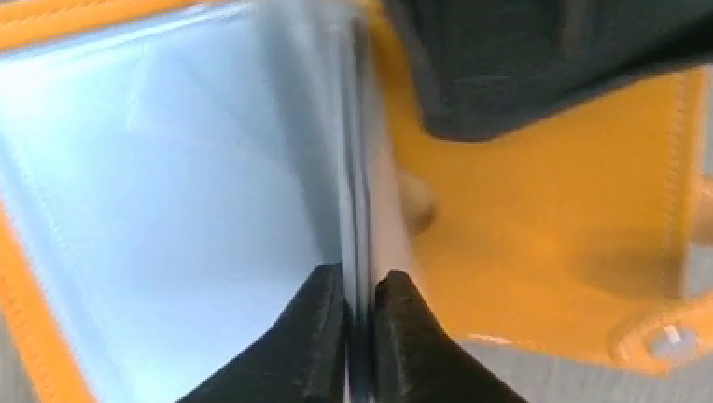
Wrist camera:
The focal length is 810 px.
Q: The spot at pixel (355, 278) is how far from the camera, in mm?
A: 148 millimeters.
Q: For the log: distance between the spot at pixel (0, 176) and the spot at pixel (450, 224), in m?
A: 0.096 meters.
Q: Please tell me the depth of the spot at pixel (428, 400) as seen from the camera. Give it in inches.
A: 3.3 inches.
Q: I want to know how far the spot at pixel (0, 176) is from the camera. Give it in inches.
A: 6.8 inches.
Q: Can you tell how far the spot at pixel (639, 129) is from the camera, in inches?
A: 5.5 inches.
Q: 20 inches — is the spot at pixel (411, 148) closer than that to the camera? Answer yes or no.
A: Yes.
